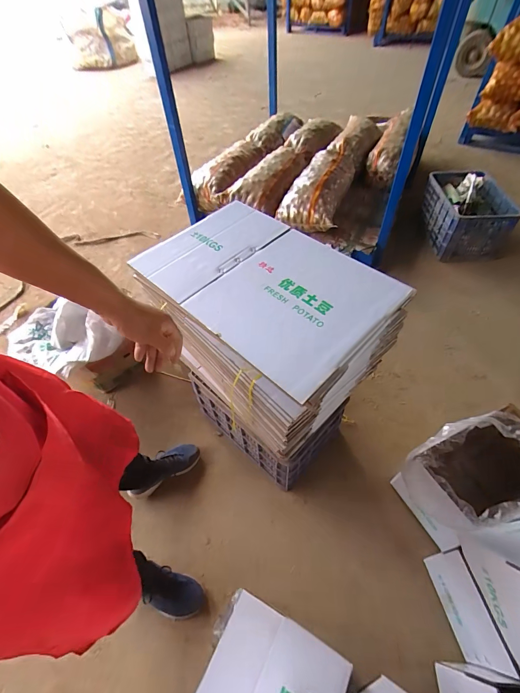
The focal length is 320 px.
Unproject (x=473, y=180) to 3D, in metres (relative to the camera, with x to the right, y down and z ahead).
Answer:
(1.257, -0.978, 1.905)

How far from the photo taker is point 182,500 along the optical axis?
47.48 inches

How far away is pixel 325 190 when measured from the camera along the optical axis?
1769 millimetres

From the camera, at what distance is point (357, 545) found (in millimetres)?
1082

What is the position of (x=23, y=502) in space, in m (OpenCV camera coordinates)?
(-0.282, 0.186, 0.387)

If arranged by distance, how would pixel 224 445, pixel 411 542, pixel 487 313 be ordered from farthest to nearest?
pixel 487 313 → pixel 224 445 → pixel 411 542

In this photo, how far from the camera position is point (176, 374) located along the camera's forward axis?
1515 millimetres

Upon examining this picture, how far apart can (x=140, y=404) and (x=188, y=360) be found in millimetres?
492

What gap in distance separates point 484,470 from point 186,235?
1313 millimetres

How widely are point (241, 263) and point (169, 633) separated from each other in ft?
3.655

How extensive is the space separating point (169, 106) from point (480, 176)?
1.864m

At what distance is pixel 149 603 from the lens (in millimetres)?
987

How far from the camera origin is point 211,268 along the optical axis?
0.866 metres

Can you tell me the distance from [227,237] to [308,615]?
3.757 feet

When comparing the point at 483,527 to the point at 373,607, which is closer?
the point at 483,527

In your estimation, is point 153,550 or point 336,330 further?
point 153,550

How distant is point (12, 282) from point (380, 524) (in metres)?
2.404

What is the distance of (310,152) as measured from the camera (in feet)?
6.856

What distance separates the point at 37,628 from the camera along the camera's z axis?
0.443m

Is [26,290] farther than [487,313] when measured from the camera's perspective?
Yes

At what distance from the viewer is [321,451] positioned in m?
1.276

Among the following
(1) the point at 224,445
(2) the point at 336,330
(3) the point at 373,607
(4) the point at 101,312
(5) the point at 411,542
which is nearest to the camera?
(4) the point at 101,312

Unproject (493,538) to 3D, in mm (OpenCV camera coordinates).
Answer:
(564, 465, 783)
